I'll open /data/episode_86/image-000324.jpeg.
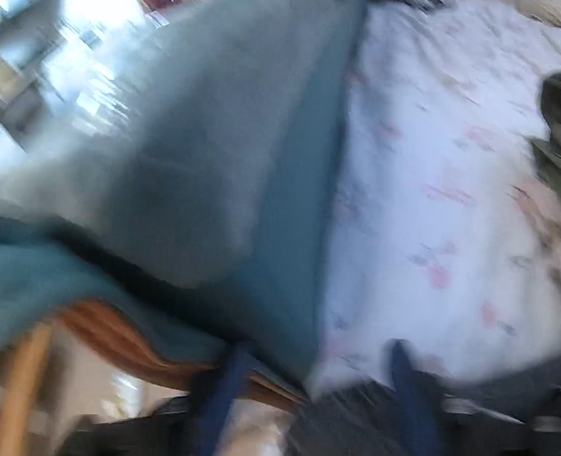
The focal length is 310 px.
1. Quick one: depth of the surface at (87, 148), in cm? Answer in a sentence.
The z-distance from the camera to the surface at (87, 148) is 6.7 centimeters.
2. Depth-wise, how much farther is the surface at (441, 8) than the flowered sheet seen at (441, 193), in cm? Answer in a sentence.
The front-to-back separation from the flowered sheet seen at (441, 193) back to the surface at (441, 8) is 38.8 centimeters.
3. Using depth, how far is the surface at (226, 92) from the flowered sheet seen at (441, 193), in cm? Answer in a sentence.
Between the surface at (226, 92) and the flowered sheet seen at (441, 193), the distance is 20.6 centimeters.
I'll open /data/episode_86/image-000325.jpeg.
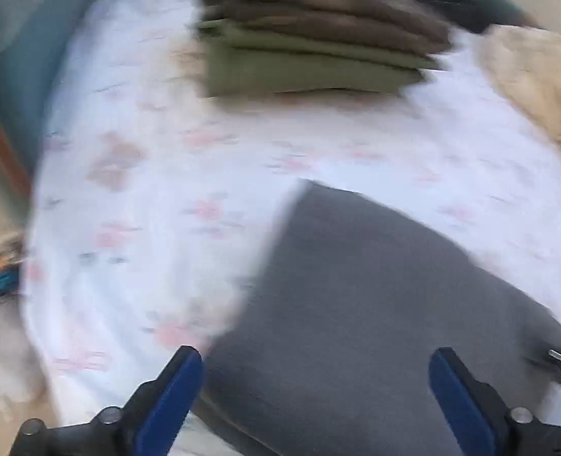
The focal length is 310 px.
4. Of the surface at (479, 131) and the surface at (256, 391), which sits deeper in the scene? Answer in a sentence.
Given the surface at (479, 131) and the surface at (256, 391), the farther one from the lens is the surface at (479, 131).
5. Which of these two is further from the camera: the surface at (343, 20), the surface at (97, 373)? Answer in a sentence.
Of the pair the surface at (343, 20) and the surface at (97, 373), the one farther out is the surface at (343, 20).
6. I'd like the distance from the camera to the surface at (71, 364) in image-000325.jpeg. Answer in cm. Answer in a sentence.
Looking through the camera, the surface at (71, 364) in image-000325.jpeg is about 17.9 centimeters away.
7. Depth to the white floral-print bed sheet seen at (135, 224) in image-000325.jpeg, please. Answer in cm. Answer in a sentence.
Along the camera's viewing axis, the white floral-print bed sheet seen at (135, 224) in image-000325.jpeg is 25.3 centimeters out.
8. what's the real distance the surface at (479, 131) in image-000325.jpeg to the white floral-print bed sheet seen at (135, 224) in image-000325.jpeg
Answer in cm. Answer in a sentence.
As the crow flies, the surface at (479, 131) in image-000325.jpeg to the white floral-print bed sheet seen at (135, 224) in image-000325.jpeg is 53.4 centimeters.
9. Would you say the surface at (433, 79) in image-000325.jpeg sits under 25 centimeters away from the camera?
No
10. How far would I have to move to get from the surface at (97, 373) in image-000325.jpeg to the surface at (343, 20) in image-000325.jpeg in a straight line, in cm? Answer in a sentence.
The estimated distance from the surface at (343, 20) in image-000325.jpeg to the surface at (97, 373) in image-000325.jpeg is 38.8 centimeters.
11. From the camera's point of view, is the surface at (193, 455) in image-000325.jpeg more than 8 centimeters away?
Yes
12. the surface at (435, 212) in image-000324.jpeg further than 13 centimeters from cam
Yes
